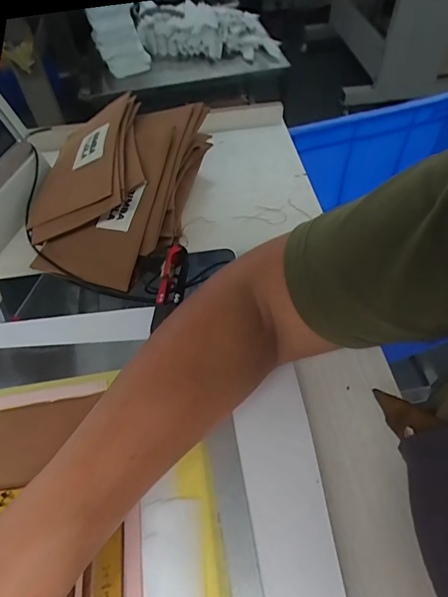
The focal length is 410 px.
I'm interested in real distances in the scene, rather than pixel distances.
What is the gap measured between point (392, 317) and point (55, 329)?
0.285 meters

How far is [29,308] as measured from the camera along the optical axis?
2.014ft

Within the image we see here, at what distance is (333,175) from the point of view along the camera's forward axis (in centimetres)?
75.2

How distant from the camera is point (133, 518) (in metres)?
0.277

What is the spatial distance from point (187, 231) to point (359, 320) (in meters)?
0.284

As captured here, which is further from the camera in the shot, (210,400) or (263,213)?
(263,213)

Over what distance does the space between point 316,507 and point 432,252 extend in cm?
19.0

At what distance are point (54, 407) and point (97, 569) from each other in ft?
0.407

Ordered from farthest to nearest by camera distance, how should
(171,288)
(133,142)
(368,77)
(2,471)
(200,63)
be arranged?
(368,77) > (200,63) > (133,142) > (171,288) > (2,471)

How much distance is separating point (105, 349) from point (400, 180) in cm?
26.7

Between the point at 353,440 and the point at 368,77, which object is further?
the point at 368,77

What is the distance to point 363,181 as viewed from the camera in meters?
0.783

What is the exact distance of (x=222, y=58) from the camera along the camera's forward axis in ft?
5.082

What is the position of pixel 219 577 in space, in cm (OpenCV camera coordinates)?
(-0.3, 17.8, 26.0)

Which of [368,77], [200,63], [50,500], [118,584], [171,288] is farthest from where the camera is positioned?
[368,77]

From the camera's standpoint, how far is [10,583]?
0.192 metres

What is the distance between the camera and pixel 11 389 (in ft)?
1.114

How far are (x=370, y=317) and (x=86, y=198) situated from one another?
309mm

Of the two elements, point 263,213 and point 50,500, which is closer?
point 50,500

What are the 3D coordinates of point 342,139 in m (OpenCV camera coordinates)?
(0.196, -0.263, 0.675)

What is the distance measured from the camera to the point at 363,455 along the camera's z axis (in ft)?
1.028

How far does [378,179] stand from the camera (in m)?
0.786

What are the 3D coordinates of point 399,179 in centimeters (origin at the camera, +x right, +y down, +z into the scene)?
(9.8, -6.7, 22.9)
